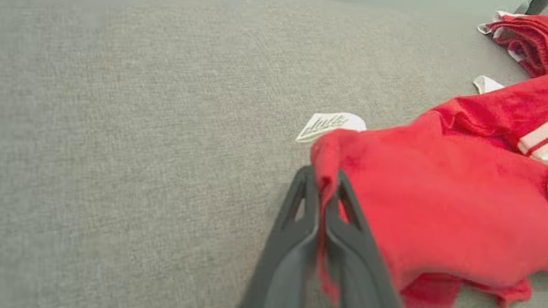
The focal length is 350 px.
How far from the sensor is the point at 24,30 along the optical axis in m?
0.239

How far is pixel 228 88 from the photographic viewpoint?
0.244 m

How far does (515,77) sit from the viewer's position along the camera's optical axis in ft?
1.231

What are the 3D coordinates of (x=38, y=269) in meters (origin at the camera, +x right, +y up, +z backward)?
(-0.099, -0.048, -0.153)

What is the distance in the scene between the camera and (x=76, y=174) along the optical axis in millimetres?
182

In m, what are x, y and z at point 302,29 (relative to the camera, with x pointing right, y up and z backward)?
(0.027, 0.116, -0.325)

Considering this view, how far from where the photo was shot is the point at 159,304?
155mm

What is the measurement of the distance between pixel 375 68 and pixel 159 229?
22.9 cm

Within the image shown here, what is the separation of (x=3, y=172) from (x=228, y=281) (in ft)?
0.391

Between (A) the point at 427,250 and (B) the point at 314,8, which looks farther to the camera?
(B) the point at 314,8

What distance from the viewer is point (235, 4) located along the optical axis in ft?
1.095

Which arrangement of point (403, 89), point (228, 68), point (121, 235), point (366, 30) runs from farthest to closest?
1. point (366, 30)
2. point (403, 89)
3. point (228, 68)
4. point (121, 235)

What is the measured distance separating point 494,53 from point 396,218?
1.232ft

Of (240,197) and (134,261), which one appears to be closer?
(134,261)

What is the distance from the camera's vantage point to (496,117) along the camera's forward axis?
22.4cm

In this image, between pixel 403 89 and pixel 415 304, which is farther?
pixel 403 89

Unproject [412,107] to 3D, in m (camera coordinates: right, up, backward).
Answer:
(0.116, 0.039, -0.282)

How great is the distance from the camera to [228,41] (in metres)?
0.282

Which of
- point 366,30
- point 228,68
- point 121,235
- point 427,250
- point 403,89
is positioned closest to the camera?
point 427,250

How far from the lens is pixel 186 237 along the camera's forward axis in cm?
17.4

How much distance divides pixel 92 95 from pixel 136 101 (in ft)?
0.080

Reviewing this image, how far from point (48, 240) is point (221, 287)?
0.257 feet

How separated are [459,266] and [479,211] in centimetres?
3.0
